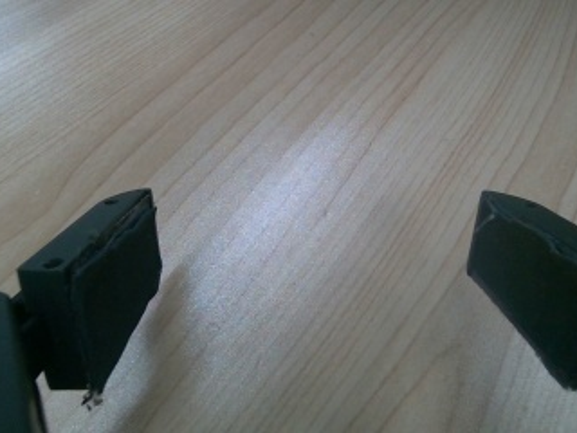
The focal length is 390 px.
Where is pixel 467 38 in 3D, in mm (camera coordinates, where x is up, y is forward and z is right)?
(79, 172, 79)

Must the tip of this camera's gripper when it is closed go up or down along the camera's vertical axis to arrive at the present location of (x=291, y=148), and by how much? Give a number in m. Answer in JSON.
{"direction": "up", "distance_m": 0.026}

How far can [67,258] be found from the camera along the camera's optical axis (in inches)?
2.63

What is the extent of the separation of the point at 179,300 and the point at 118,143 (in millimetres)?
61

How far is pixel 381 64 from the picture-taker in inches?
6.34

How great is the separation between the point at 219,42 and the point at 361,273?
0.360 feet

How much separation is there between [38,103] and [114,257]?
9.8cm

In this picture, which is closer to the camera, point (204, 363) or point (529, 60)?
point (204, 363)

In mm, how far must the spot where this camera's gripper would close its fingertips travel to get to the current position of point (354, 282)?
22

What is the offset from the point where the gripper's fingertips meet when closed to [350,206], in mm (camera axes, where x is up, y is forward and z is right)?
(5, 19, 10)

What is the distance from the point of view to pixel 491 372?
0.361 ft

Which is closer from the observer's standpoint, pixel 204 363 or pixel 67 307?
pixel 67 307

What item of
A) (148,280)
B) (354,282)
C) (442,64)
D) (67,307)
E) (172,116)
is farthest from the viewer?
(442,64)

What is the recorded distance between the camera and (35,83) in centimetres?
14.5

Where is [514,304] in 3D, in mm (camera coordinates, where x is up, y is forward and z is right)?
(-19, 85, 50)

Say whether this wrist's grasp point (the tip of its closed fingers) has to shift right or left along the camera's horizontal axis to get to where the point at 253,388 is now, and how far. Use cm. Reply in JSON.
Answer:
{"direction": "left", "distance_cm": 2.0}

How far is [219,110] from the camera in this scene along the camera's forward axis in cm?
14.5

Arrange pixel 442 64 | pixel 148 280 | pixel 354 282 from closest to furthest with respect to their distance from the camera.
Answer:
pixel 148 280 < pixel 354 282 < pixel 442 64

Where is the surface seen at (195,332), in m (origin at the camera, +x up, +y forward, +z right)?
(-0.033, 0.110, -0.026)

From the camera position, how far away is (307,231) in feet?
0.414

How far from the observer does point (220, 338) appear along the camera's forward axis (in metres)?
0.110

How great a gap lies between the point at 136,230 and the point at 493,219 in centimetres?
7.9

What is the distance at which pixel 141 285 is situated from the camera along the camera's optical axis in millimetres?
89

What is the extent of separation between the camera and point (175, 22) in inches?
6.45

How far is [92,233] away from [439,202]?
10.7cm

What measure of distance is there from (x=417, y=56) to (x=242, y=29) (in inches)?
2.94

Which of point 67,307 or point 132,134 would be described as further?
point 132,134
